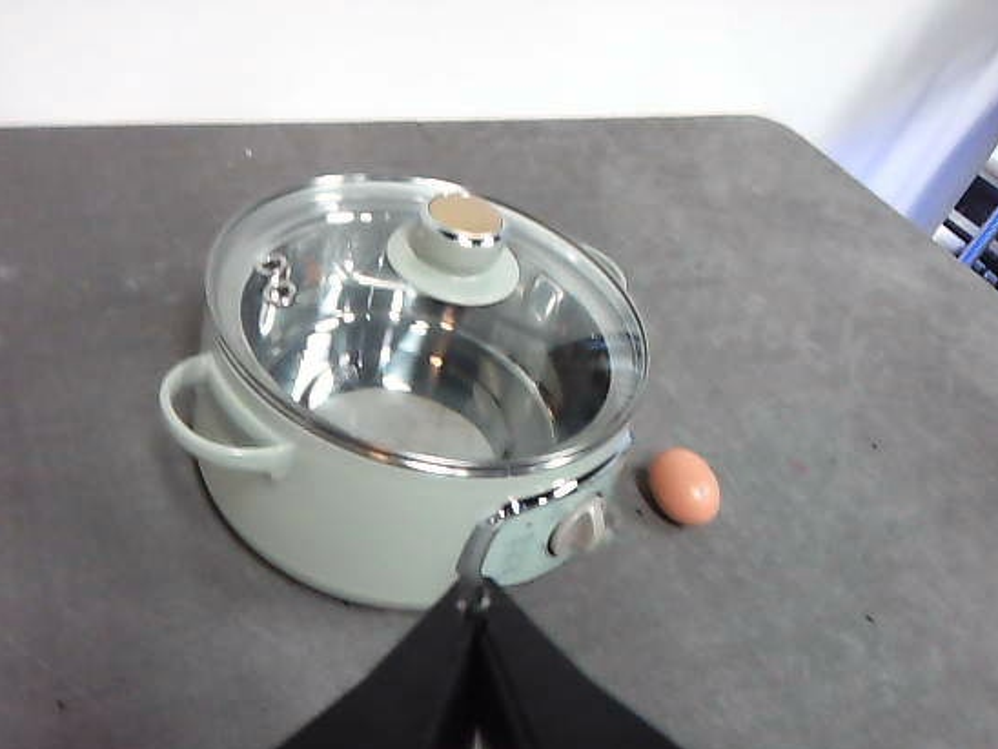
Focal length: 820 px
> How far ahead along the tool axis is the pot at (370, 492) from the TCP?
22.3 cm ahead.
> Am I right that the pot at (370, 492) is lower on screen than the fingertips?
No.
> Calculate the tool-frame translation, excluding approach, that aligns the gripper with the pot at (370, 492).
Move 4.6 cm left and 8.1 cm down.
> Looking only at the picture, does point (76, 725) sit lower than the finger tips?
Yes.
